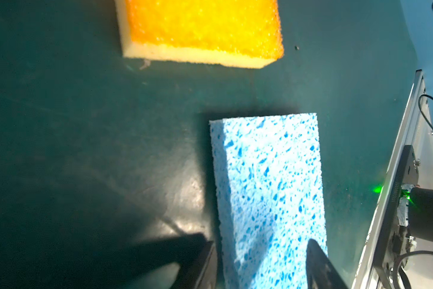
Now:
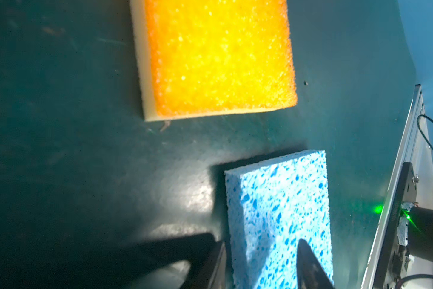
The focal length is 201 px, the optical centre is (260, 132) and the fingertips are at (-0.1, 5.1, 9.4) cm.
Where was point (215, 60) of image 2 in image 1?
out of view
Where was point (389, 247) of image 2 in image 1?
[388, 227]
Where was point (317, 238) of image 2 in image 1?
[309, 200]
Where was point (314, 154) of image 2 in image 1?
[305, 114]
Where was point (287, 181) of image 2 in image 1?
[275, 136]
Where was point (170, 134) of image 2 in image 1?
[151, 74]
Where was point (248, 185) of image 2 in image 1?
[232, 131]
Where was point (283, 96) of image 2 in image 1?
[268, 45]
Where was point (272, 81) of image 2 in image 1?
[256, 28]
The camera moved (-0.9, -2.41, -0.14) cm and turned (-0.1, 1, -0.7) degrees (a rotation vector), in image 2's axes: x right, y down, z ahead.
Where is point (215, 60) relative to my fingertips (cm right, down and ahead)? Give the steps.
In image 1: out of view, so can't triangulate
Depth ≈ 7.7 cm
Right of the camera ≈ -1.8 cm
Down from the camera ≈ -2.6 cm
Offset = (right, down, depth) - fingertips = (-1.8, -2.6, 7.7) - (-0.1, 5.1, 9.4) = (-1.7, -7.7, -1.7) cm
Between the fingers? no
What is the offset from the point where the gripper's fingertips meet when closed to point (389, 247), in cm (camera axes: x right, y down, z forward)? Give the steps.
In image 1: (388, 227)
Lens distortion: small, but non-square pixels can throw off triangulation
Depth ≈ 25.0 cm
Right of the camera ≈ 16.1 cm
Down from the camera ≈ 13.3 cm
Offset = (right, down, depth) - fingertips = (16.1, 13.3, 25.0) - (-0.1, 5.1, 9.4) = (16.2, 8.2, 15.6) cm
Between the fingers? no
